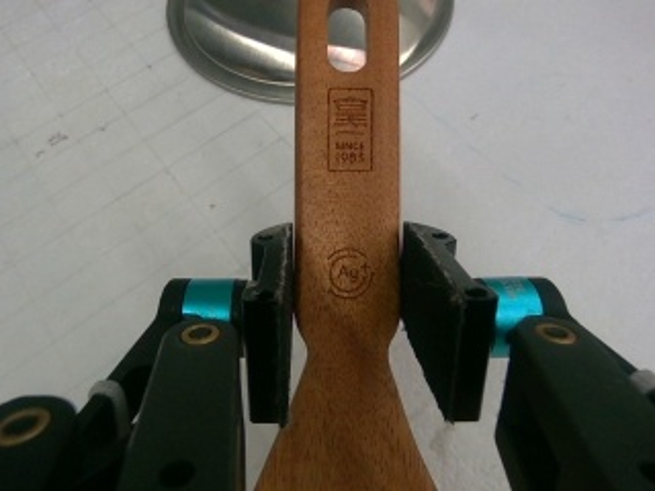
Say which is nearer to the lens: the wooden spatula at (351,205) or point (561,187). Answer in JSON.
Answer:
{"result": "wooden spatula at (351,205)"}
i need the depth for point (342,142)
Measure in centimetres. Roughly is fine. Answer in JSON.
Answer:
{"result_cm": 9}
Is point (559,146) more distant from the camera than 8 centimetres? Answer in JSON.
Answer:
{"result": true}
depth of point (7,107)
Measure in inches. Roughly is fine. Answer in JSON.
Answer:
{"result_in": 8}
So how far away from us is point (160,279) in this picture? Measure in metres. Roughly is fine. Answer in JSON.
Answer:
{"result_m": 0.17}
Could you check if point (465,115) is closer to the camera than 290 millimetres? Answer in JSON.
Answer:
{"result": true}
